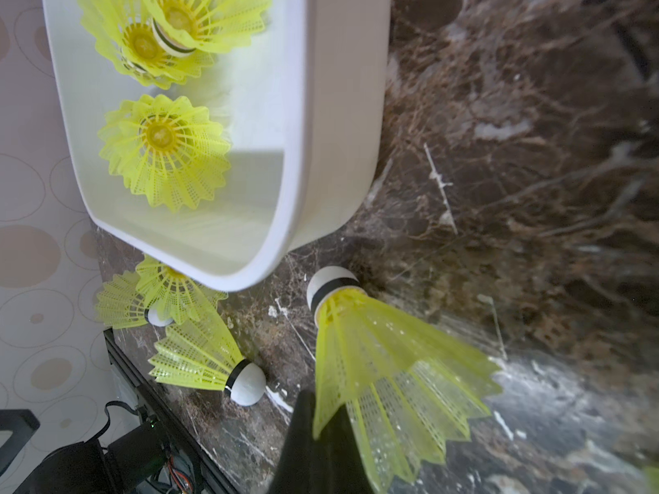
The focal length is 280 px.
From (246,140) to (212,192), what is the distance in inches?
1.70

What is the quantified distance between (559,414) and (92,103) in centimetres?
31.7

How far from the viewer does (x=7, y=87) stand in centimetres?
43.3

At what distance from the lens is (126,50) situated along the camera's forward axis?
15.3 cm

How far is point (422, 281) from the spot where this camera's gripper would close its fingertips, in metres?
0.062

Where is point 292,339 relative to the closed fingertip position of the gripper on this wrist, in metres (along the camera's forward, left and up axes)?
(0.090, 0.022, -0.007)

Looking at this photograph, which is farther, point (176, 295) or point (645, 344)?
point (176, 295)

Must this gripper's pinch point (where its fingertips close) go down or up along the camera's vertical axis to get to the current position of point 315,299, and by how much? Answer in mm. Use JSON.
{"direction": "up", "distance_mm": 28}

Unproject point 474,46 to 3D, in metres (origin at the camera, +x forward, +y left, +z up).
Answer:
(0.095, -0.049, 0.063)

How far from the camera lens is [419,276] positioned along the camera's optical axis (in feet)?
0.401

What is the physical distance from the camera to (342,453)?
6.7cm

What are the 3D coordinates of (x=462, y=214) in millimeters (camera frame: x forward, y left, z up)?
(107, -50, 12)

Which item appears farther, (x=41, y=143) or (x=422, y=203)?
(x=41, y=143)

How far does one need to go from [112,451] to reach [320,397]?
17.73 inches

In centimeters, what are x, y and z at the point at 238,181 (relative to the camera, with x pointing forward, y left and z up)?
(18.3, 6.1, 4.1)

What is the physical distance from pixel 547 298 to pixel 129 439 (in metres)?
0.502

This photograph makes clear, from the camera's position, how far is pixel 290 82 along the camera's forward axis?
0.199 ft

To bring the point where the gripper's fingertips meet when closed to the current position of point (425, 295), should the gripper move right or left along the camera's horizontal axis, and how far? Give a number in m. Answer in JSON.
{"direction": "right", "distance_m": 0.044}

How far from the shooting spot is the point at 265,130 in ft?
0.522

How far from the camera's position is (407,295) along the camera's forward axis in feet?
0.417

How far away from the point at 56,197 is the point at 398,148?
0.661 meters

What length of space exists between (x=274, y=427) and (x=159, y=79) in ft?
0.819

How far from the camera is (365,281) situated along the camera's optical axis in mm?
140

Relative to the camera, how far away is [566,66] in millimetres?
83

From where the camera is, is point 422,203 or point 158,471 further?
point 158,471

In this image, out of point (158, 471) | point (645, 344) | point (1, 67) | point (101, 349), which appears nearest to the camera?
point (645, 344)

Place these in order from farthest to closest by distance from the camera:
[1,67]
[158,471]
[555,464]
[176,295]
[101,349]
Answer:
[101,349]
[1,67]
[158,471]
[176,295]
[555,464]
